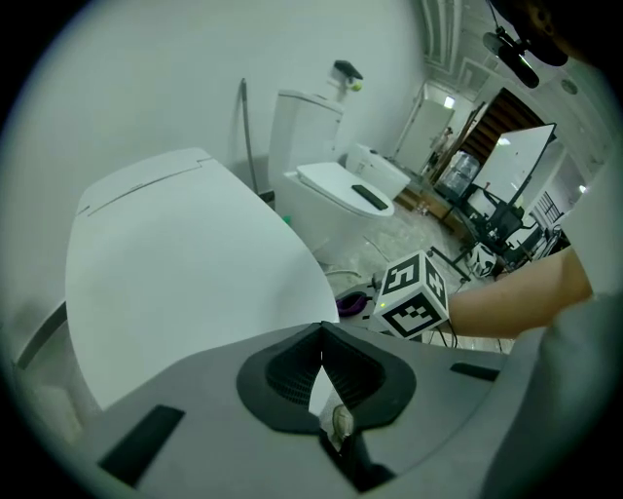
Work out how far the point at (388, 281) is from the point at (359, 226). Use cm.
Roughly 44 cm in a straight line.
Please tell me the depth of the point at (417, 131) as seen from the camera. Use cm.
256 cm or so.
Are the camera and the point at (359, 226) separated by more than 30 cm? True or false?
true
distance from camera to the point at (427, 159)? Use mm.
Roughly 2841 mm.
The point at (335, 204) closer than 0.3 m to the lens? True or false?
false
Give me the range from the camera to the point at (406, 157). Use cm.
307 cm or so.
